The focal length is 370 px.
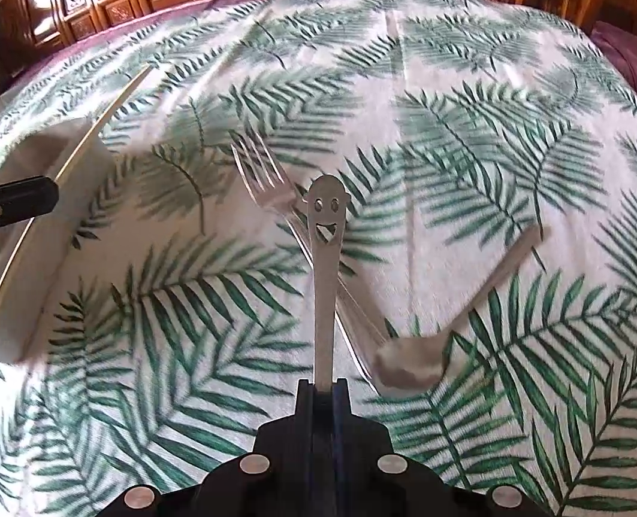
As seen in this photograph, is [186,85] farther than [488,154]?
Yes

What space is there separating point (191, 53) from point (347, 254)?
37.9 cm

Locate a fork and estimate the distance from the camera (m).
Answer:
[264,179], 0.241 m

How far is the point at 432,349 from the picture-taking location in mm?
165

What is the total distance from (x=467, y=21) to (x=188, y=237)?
441 millimetres

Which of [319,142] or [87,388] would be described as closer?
[87,388]

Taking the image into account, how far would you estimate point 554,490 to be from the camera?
0.117m

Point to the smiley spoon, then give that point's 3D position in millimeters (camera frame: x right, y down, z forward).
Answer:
(324, 257), at (2, 0, 149)

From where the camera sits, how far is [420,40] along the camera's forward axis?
0.348 m

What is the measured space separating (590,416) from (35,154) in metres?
0.482

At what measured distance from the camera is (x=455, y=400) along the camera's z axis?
0.150 meters

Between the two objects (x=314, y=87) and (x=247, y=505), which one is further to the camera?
(x=314, y=87)

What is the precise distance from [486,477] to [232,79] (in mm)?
383

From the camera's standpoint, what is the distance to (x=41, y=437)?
15.9 centimetres

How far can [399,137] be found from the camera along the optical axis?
0.251 meters

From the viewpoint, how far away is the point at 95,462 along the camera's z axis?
15.0cm

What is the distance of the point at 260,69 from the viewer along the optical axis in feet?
1.116

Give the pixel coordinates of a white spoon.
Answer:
(414, 362)

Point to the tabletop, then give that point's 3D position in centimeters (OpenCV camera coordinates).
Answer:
[564, 377], at (12.2, 5.5, 14.7)

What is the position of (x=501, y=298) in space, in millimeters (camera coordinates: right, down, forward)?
(95, 19, 175)

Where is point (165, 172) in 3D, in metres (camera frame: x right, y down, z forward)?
(-0.118, -0.069, 0.266)
